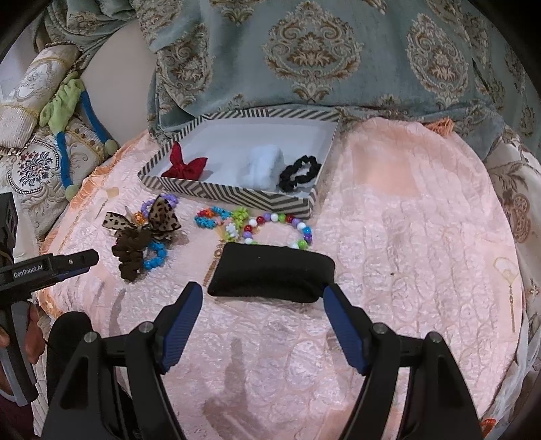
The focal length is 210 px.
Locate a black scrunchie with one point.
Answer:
[299, 171]

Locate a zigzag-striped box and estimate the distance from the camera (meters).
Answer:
(236, 198), 0.253 meters

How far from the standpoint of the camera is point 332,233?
212mm

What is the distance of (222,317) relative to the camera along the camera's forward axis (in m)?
0.175

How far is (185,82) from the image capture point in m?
0.403

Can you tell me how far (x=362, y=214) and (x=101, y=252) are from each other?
0.389 meters

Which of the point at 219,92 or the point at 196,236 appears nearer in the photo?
the point at 196,236

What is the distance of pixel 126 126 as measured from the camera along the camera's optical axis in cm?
61.4

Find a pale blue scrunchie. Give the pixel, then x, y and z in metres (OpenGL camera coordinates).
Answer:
(265, 166), at (0.005, 0.079, -0.243)

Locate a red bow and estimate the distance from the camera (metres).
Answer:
[184, 166], 0.329 metres

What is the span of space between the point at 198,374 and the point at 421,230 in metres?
0.269

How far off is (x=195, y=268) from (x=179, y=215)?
9.9 cm

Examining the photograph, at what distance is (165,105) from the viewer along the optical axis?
1.426 ft

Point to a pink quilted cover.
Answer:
(388, 237)

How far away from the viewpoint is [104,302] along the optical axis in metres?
0.210

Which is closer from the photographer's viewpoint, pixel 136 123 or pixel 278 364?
pixel 278 364

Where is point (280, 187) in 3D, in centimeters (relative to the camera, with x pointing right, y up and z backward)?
(2.5, 5.7, -26.3)

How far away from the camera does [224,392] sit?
5.07 inches

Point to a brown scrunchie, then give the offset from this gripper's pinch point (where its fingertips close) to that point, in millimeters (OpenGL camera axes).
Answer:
[138, 237], offset (-157, 29, -102)

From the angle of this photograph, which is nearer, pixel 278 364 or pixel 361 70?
pixel 278 364

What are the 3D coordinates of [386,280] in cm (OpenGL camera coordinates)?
(11.6, -4.5, -16.3)

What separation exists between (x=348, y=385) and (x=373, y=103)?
452 mm

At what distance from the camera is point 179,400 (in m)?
0.127
